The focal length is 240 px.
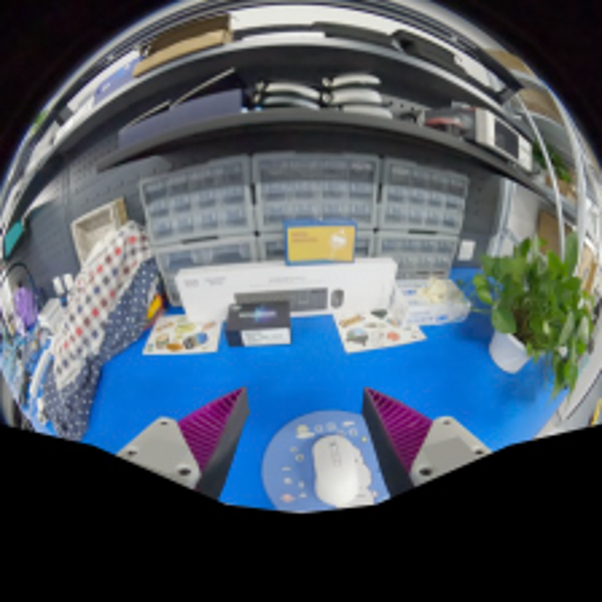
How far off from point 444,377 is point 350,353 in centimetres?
21.7

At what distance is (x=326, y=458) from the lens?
285mm

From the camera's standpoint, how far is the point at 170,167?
53.4cm

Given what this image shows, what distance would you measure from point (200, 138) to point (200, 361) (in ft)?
1.584

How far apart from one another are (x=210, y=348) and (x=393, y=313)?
457mm

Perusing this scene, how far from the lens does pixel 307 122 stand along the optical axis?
30.8 centimetres

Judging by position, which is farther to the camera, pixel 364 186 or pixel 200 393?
pixel 364 186

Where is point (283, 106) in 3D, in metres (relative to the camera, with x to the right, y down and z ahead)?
(-0.034, -0.368, 0.329)

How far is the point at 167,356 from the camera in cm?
47.5

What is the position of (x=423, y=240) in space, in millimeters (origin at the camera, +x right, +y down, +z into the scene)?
(332, -163, 567)

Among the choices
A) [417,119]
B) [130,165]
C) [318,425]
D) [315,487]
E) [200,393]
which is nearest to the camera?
[315,487]

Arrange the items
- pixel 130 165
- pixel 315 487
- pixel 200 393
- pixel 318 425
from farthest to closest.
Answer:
pixel 130 165
pixel 200 393
pixel 318 425
pixel 315 487

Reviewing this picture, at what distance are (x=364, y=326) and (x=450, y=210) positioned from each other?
1.325ft

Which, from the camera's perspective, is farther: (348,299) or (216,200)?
(348,299)

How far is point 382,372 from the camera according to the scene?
43.8 cm

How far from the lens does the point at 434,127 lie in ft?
0.985

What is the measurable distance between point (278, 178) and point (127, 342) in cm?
54.7

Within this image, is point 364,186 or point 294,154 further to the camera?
point 364,186

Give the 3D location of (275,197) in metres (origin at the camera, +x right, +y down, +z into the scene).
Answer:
(-0.057, -0.225, 0.480)

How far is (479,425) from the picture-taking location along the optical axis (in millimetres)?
294

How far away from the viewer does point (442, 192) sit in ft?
1.584

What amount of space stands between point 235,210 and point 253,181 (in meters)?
0.081

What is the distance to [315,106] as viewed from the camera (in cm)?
33.0
